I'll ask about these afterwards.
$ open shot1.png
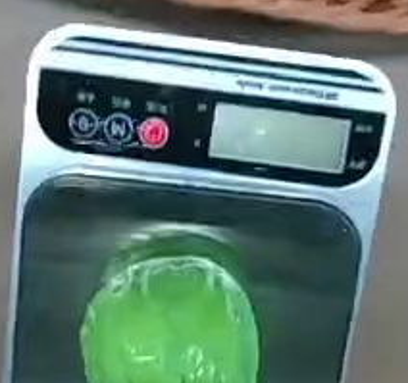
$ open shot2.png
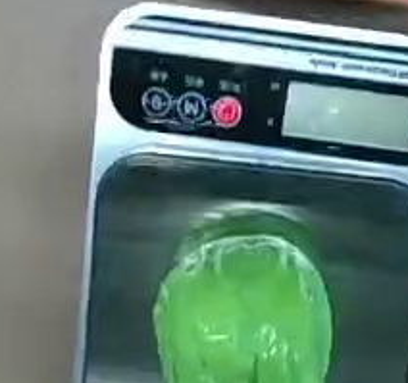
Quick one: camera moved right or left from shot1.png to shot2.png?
left
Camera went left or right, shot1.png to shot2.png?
left
